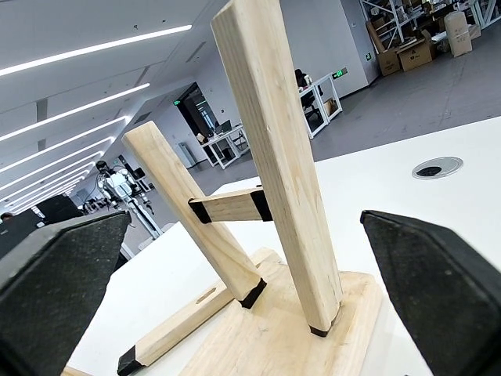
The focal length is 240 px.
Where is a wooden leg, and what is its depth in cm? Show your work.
Position in the image: (174, 183)
Opposite edges: (136, 128), (256, 297)
Size in pixels = sqrt((256 - 136)^2 + (297 - 128)^2) = 207 px
Physical size ≈ 21.9 cm
Distance = focal length * physical size / size in pixels = 240 * 21.9 / 207 = 25.4 cm
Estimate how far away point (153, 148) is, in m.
0.248
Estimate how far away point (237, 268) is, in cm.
25.7
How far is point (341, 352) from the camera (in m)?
0.170
